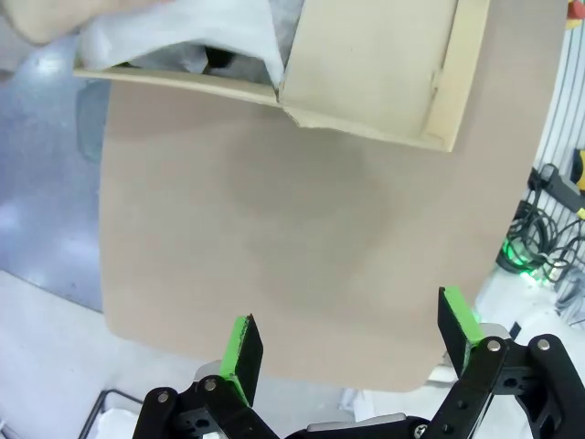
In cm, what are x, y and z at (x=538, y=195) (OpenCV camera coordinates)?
(48.7, -5.9, 53.3)

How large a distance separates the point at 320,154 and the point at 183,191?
18.4cm

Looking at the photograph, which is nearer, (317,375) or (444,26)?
(444,26)

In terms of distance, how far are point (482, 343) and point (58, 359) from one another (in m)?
2.603

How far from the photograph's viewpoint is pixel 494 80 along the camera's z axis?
0.357 m

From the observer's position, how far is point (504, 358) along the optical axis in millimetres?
77

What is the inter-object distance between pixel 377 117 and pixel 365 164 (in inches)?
3.44

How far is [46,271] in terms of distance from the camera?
1533 millimetres

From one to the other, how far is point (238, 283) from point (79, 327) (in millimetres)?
1803

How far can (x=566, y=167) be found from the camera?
0.528m

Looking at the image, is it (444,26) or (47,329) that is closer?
(444,26)

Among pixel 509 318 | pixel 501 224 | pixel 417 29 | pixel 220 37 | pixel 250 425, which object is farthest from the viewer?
pixel 509 318

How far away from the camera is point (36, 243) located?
1.470 meters

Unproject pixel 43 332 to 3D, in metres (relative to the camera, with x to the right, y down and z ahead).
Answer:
(-1.701, 0.731, 1.714)

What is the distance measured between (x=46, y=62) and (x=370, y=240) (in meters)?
1.633

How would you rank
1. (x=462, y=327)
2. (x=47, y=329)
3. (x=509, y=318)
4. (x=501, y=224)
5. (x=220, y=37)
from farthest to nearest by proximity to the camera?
(x=47, y=329)
(x=509, y=318)
(x=501, y=224)
(x=220, y=37)
(x=462, y=327)

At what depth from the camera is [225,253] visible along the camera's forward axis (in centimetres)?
45.1

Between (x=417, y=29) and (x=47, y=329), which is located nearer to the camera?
(x=417, y=29)

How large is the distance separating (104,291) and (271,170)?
344 mm

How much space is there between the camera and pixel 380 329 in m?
0.500

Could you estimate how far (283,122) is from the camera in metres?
0.386

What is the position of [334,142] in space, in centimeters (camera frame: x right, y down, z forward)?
(4.9, -10.1, 39.5)

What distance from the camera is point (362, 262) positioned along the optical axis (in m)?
0.455
